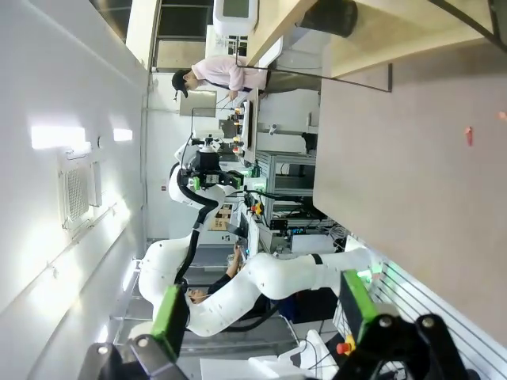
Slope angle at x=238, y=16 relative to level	86 degrees
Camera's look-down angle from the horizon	11 degrees
